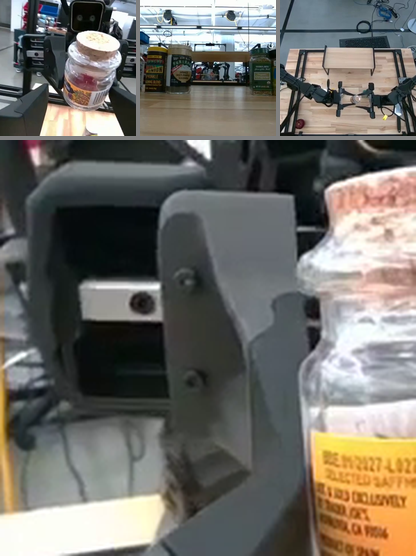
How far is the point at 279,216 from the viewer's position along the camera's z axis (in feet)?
0.516

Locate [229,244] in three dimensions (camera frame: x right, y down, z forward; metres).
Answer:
(0.005, -0.021, 0.156)

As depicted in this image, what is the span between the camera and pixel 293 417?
120 millimetres

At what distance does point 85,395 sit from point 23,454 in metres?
2.743

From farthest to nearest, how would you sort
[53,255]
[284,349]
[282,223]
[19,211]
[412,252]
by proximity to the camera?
[19,211], [53,255], [282,223], [284,349], [412,252]

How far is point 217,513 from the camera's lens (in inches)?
3.28

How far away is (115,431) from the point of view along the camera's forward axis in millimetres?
2803

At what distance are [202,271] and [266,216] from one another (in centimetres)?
1.8

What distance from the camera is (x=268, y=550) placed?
0.077 metres

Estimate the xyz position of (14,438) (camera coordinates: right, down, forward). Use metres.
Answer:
(-0.668, 0.327, 2.913)

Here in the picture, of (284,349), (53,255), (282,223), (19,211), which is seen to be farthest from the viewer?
(19,211)

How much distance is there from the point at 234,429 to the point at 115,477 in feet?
7.772

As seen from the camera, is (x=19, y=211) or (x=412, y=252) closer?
(x=412, y=252)

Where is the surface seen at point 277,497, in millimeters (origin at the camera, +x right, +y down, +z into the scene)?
(8, 17, 86)

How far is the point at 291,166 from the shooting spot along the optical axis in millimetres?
282

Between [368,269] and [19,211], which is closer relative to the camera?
[368,269]

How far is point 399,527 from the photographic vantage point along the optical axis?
8.0cm

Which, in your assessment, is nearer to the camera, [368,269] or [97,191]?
[368,269]

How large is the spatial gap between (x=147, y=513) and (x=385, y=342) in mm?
721

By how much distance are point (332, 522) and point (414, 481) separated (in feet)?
0.046

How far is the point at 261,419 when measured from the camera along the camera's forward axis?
0.129 metres

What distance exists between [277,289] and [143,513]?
0.660 m

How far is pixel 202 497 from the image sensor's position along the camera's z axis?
57.2 centimetres
